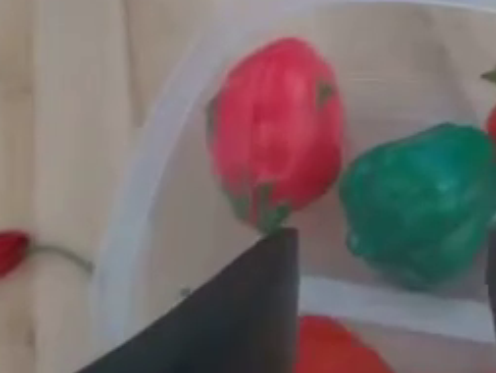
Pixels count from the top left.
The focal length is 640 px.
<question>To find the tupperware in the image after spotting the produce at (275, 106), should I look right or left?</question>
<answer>right</answer>
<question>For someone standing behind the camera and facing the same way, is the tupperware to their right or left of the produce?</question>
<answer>right</answer>
